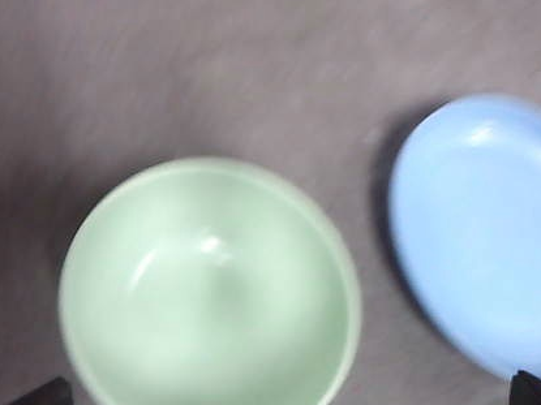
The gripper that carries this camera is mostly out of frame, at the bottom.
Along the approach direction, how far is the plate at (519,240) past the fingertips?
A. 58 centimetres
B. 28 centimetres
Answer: B
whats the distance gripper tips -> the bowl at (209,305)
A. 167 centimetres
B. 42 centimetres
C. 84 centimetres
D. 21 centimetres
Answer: D
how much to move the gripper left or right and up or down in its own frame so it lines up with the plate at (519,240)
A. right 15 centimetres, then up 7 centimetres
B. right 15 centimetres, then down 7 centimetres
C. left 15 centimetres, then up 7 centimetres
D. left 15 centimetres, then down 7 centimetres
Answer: B
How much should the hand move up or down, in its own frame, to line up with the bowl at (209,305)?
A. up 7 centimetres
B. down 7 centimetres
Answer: B
